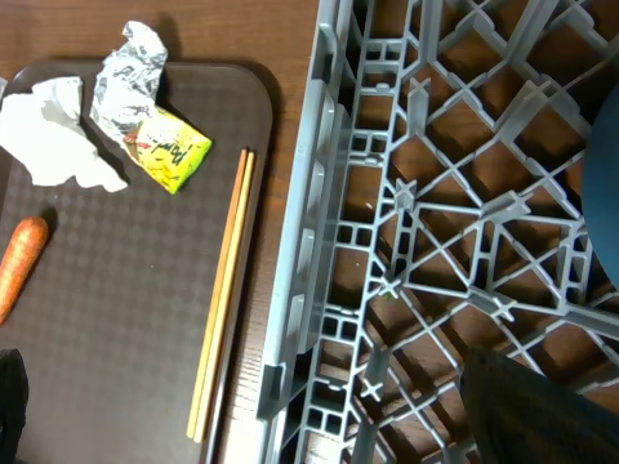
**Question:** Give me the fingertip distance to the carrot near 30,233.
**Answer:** Around 36.1 centimeters.

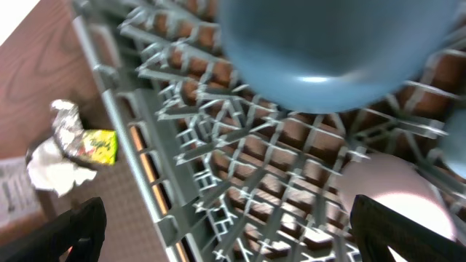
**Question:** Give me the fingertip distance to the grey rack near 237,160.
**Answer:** Around 20.5 centimeters.

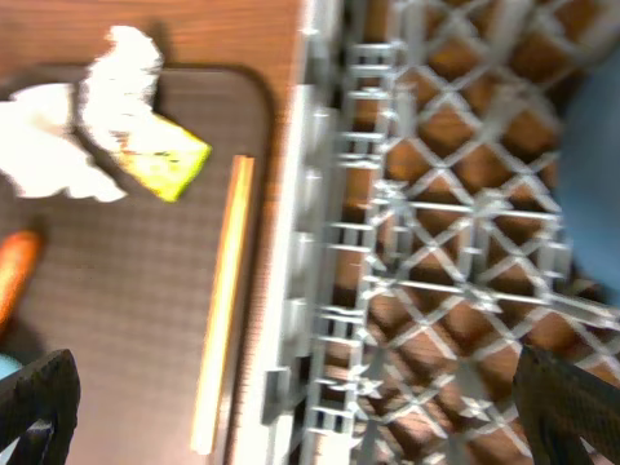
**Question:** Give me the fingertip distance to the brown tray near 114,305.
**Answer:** Around 32.1 centimeters.

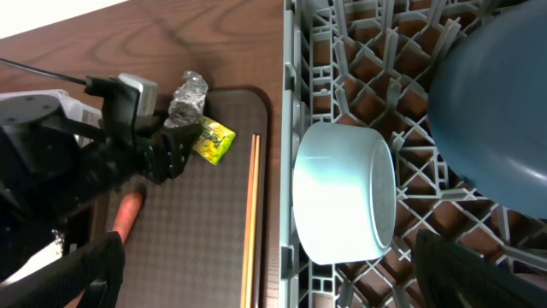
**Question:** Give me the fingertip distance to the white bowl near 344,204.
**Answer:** Around 10.0 centimeters.

